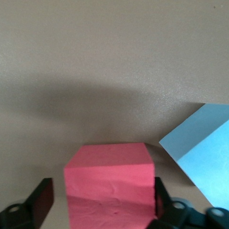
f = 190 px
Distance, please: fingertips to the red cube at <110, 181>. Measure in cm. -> Close to 4.5 cm.
